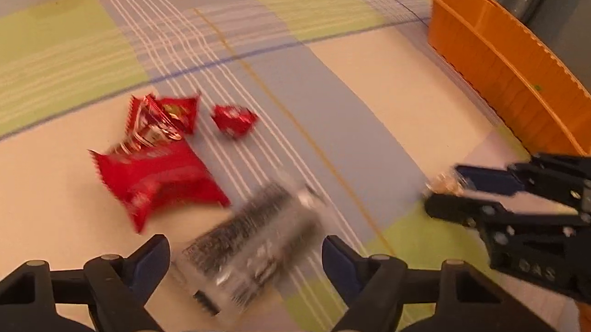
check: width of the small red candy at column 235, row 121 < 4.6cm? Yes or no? Yes.
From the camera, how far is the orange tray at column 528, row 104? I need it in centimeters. The orange tray at column 528, row 104 sits 26.2cm from the camera.
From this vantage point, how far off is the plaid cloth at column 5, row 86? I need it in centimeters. The plaid cloth at column 5, row 86 appears at a camera distance of 22.0cm.
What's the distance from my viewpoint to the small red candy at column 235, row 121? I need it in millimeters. Relative to the camera, the small red candy at column 235, row 121 sits at a depth of 217mm.
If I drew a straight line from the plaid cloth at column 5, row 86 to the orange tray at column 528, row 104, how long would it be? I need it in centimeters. Taking depth into account, the plaid cloth at column 5, row 86 and the orange tray at column 528, row 104 are 48.4cm apart.
